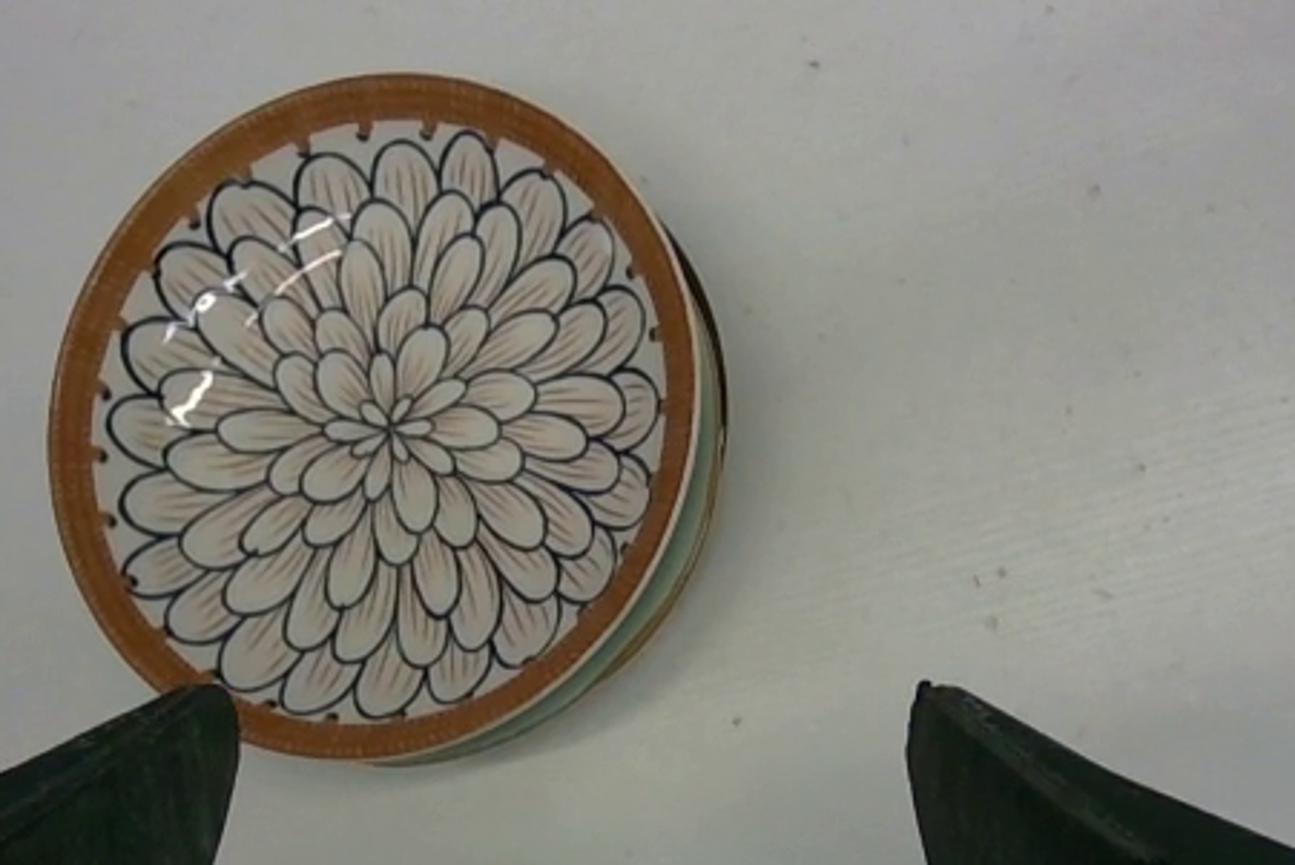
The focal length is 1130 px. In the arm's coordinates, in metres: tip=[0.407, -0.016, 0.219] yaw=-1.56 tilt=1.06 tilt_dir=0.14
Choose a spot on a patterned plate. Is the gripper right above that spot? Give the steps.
Patterned plate: at (377, 441)
Where the gripper would land: (746, 740)
Error right in the picture ≈ -0.105 m
Error up in the picture ≈ 0.091 m
Picture right, in the arm's axes = (cos(yaw), sin(yaw)) = (cos(-1.56), sin(-1.56)) = (0.011, -1.000)
Picture up, in the arm's axes = (-sin(yaw), cos(yaw)) = (1.000, 0.011)
Move = error right × picture right + error up × picture up = -0.105 × (0.011, -1.000) + 0.091 × (1.000, 0.011) = (0.090, 0.106) m
Goal = tip + move = (0.407, -0.016) + (0.090, 0.106) = (0.497, 0.090) m
Length of the move = √(0.090² + 0.106²) = 0.139 m
Lined up (within 0.02 m)? 0.139 ≥ 0.02, so no
